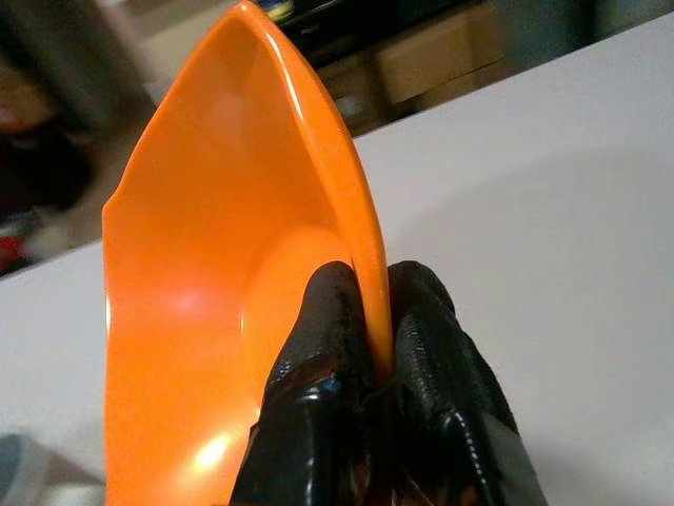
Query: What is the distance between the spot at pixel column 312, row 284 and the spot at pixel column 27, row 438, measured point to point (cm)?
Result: 23.2 centimetres
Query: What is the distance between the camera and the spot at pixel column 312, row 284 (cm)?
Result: 8.1 centimetres
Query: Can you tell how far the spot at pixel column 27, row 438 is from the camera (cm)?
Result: 22.4 centimetres
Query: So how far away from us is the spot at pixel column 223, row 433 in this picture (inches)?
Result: 7.1 inches
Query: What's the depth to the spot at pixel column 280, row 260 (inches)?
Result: 6.3 inches
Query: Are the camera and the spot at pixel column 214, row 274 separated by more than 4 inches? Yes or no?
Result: Yes
